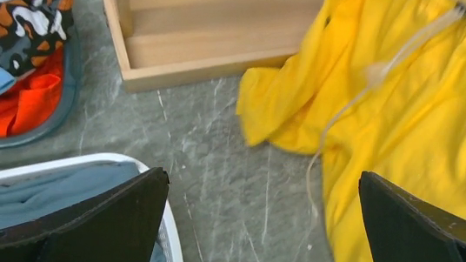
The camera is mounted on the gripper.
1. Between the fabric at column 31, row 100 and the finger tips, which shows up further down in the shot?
The finger tips are further down in the shot.
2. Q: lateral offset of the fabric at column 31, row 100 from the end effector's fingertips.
The arm's lateral step to align the jaws with the fabric at column 31, row 100 is 0.301 m to the left.
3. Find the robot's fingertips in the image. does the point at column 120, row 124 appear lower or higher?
In the image, the point at column 120, row 124 appears higher than the robot's fingertips.
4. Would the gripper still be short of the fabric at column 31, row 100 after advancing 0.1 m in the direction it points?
yes
